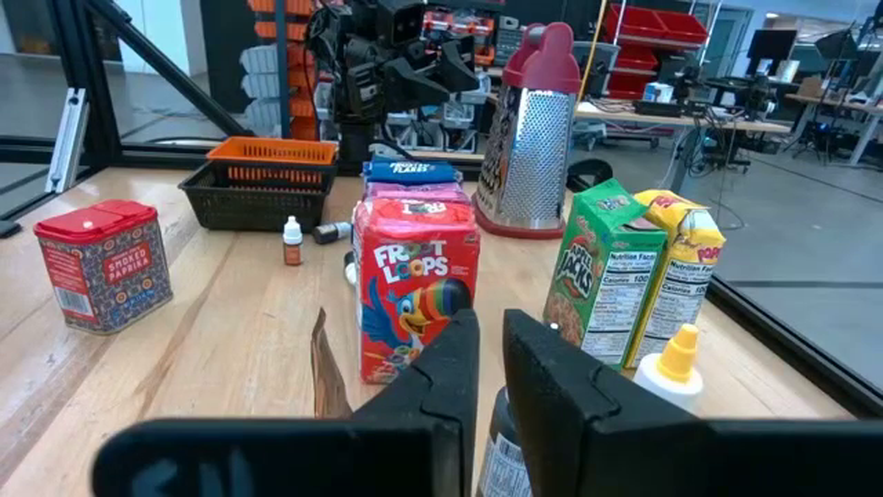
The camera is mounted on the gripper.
1. What's the hand-relative offset to the bottles near (676, 365)? Roughly is fine.
Shift 93 mm right, 60 mm down and 70 mm forward.
